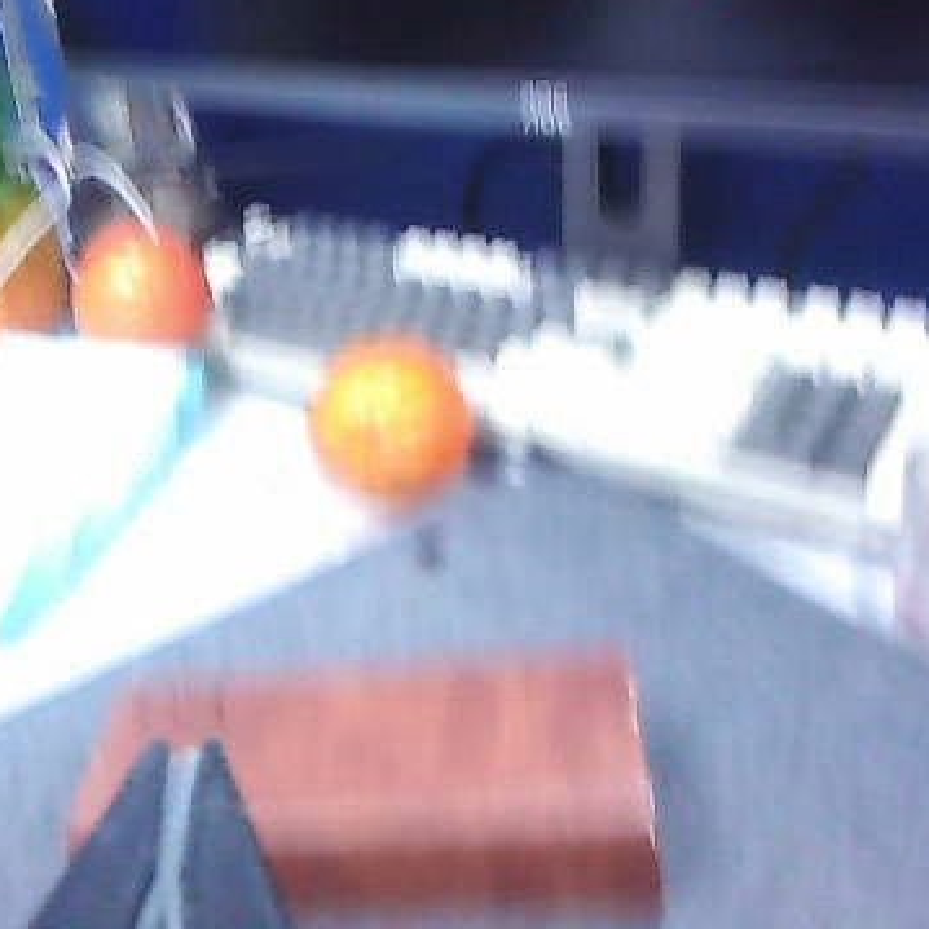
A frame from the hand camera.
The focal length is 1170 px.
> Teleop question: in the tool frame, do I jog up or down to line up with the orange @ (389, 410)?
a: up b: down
b: down
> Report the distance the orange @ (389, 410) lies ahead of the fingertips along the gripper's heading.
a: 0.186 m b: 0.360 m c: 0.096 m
b: 0.360 m
